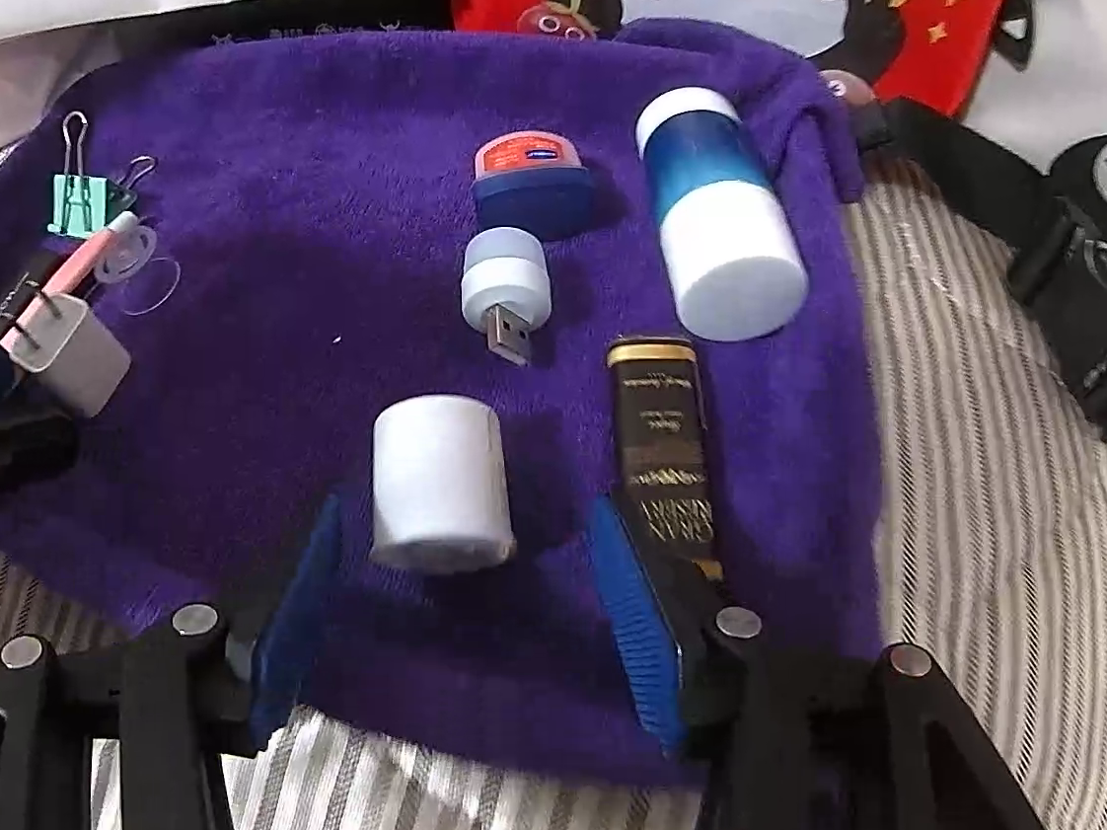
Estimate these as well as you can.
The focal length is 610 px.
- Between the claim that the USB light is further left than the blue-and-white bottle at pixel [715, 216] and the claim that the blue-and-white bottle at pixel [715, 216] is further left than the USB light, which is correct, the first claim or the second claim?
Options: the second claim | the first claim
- the first claim
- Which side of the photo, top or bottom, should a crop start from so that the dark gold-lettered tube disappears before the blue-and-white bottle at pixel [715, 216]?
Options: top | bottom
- bottom
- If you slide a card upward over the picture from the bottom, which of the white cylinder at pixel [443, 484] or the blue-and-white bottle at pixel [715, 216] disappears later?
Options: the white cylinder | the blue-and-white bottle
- the blue-and-white bottle
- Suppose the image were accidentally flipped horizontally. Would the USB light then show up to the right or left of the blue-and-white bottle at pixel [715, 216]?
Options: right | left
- right
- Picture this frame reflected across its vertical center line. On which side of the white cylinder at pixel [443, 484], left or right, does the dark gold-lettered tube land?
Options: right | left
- left
